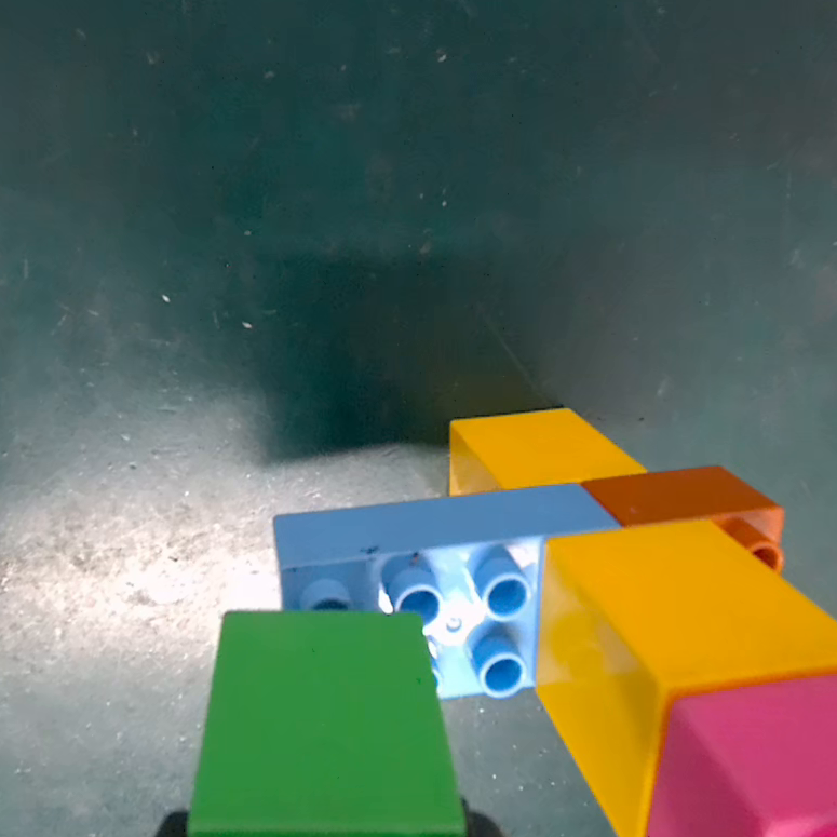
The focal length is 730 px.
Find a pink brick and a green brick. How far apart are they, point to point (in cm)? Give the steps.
Pink brick: at (823, 790), depth ≈ 8.6 cm
Green brick: at (326, 822), depth ≈ 8.2 cm
Offset in the image plane ≈ 5.9 cm
Depth offset = 8.6 − 8.2 = 0.4 cm
Straight-line distance = √(offset in the image plane² + depth offset²) = √(5.9² + 0.4²) = 5.9 cm
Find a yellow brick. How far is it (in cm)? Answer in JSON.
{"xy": [665, 615], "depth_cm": 11.0}
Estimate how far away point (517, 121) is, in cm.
15.6
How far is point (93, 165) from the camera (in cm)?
14.8
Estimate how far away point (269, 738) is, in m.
0.092
